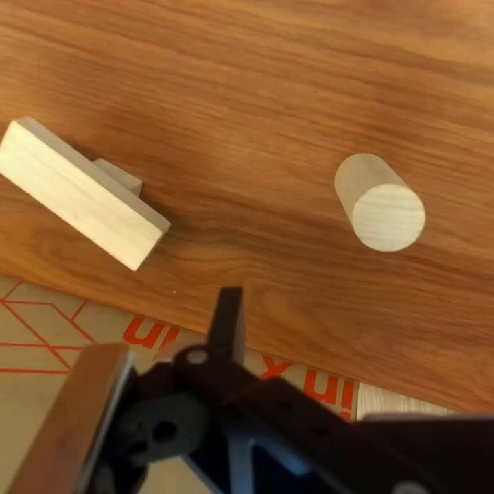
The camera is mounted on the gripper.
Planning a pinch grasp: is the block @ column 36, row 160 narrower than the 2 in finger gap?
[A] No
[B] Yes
[B]
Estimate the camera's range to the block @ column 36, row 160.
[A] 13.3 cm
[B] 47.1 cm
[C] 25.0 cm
[C]
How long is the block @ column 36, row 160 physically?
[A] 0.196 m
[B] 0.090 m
[B]
